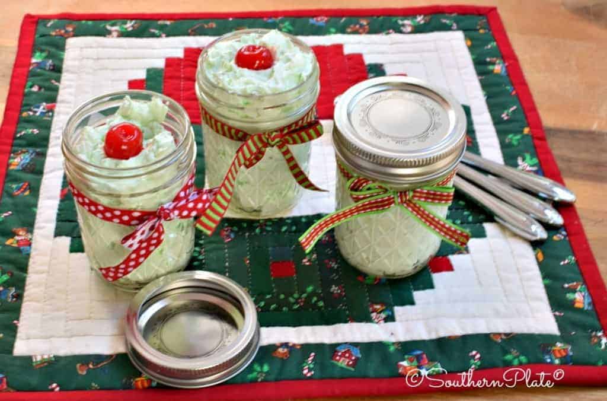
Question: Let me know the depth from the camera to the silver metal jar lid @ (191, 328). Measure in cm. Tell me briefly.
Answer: Roughly 60.7 cm from the viewpoint.

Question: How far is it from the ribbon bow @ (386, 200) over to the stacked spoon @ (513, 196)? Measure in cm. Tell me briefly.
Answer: Somewhere around 12.0 cm.

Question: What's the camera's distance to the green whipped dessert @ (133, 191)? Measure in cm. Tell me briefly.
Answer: Somewhere near 58.0 cm.

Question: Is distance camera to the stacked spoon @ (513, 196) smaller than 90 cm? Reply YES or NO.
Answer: YES

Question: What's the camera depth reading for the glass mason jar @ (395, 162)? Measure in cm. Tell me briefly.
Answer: It's roughly 58.2 cm from the lens.

